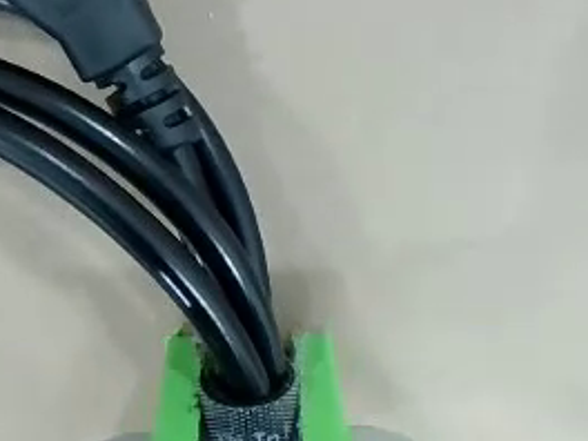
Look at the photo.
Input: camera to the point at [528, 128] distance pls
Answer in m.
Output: 0.154
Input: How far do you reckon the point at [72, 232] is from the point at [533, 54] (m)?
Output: 0.094
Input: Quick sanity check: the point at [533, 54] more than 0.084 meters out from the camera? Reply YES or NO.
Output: YES
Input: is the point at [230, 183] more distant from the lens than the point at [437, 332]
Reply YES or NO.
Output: NO
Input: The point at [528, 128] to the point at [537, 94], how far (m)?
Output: 0.007
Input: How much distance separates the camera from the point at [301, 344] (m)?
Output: 0.139
